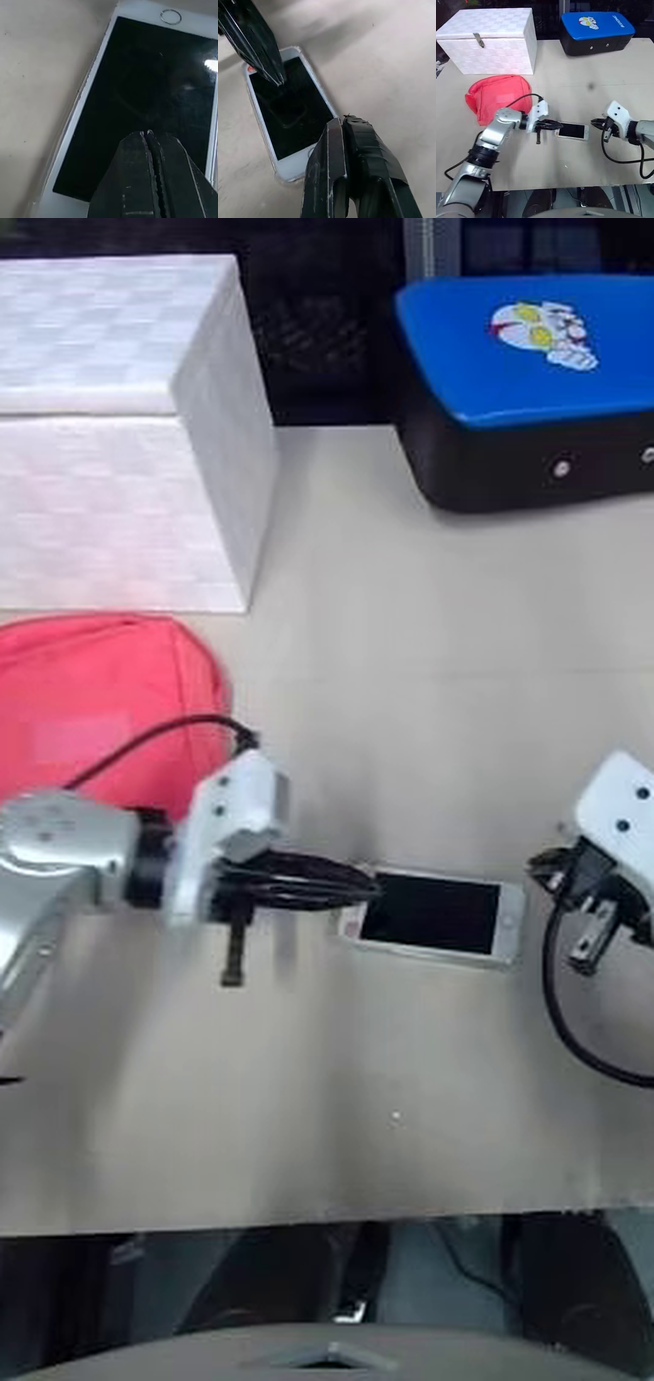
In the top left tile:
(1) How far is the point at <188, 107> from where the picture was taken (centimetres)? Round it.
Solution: Somewhere near 12 cm.
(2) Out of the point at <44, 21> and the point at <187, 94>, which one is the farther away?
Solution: The point at <44, 21> is further away.
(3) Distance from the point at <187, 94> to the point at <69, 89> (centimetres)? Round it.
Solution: I get 5 cm.
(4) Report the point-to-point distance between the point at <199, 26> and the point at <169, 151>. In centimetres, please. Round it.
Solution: roughly 9 cm
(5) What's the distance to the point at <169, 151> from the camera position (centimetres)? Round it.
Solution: The depth is 8 cm.
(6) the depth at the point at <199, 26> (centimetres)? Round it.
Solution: Estimated at 14 cm.
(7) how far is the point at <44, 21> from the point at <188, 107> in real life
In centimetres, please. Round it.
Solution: approx 9 cm
